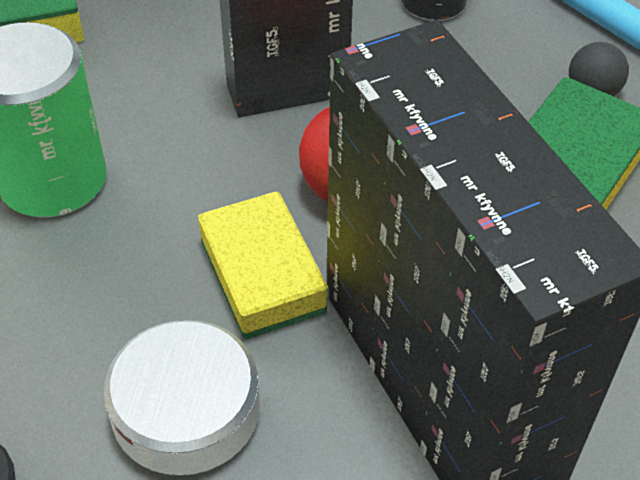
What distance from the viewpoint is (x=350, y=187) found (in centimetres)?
53.1

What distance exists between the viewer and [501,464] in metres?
0.486

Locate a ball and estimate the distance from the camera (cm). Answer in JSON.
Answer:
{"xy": [600, 67], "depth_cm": 72.5}

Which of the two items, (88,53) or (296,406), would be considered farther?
(88,53)

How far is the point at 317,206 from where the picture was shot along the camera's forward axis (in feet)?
2.264

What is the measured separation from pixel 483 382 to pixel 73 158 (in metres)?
0.321

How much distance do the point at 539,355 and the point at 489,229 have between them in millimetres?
55

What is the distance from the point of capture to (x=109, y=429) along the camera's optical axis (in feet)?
1.909

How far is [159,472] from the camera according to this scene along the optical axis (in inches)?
22.05

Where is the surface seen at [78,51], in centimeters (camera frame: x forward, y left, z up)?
(62.7, 14.8, 11.6)

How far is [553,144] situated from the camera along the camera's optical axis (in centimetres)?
68.9

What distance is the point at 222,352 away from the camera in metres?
0.574

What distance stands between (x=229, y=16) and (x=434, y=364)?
29.3 cm

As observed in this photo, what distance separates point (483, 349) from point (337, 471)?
15.8 cm

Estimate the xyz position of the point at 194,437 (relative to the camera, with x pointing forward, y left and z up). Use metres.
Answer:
(0.540, 0.066, -0.104)

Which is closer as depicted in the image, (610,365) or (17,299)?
(610,365)

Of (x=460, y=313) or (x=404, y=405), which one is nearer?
(x=460, y=313)

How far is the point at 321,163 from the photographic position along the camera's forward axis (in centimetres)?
64.8
